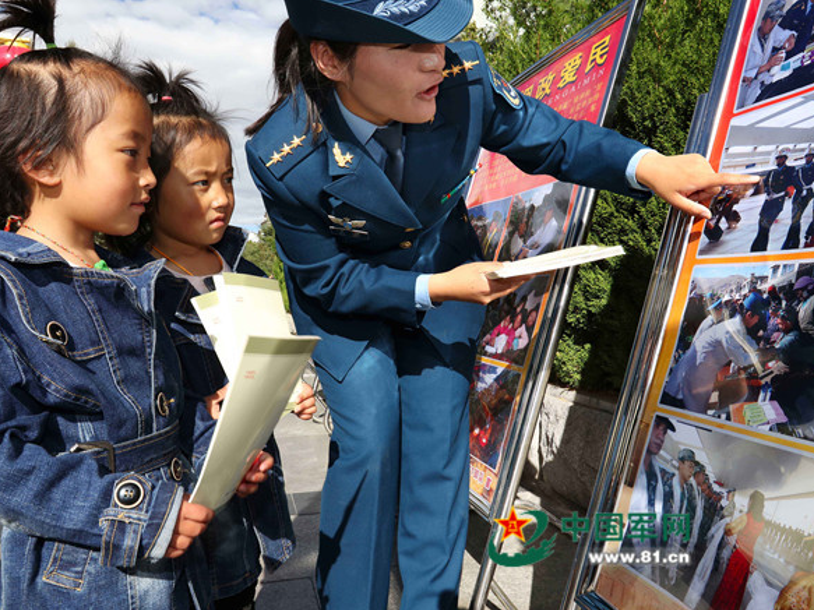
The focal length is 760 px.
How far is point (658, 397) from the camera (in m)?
1.05
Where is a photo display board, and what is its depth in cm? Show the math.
Pixel: (534, 233)
Edges: (475, 506), (609, 11)
Span in the image = sqrt((609 - 475)**2 + (506 - 11)**2) = 513 px
Actual span ~ 108.8 cm
Distance from the camera = focal length * actual span / span in the image = 760 * 108.8 / 513 = 161.2 cm
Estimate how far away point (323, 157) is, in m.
1.25
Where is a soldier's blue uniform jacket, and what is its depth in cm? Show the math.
Pixel: (412, 224)
Edges: (286, 274), (588, 123)
Span in the image = sqrt((588 - 286)**2 + (274 - 123)**2) = 338 px
Actual span ~ 57.6 cm
Distance from the camera = focal length * actual span / span in the image = 760 * 57.6 / 338 = 129.5 cm
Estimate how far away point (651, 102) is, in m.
1.96
